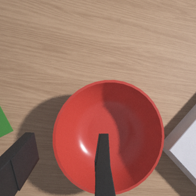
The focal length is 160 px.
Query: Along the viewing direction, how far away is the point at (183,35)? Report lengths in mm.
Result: 251 millimeters
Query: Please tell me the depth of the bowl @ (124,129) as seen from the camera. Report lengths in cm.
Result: 22.5 centimeters
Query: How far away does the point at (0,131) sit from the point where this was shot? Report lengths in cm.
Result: 20.7 centimeters
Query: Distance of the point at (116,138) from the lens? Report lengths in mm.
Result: 222 millimeters
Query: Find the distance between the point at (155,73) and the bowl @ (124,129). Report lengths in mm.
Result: 97 millimeters
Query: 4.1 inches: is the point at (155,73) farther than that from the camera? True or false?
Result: true
